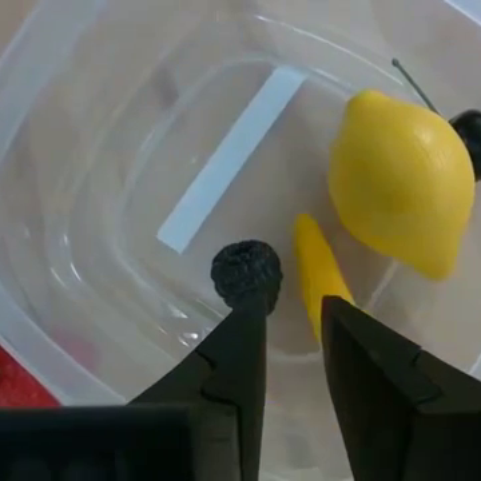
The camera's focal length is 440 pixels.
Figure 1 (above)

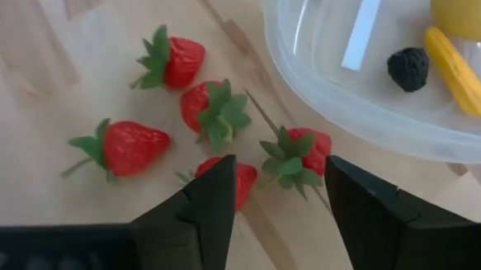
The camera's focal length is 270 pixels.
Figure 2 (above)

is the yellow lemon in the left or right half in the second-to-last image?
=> Right
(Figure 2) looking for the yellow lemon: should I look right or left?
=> Right
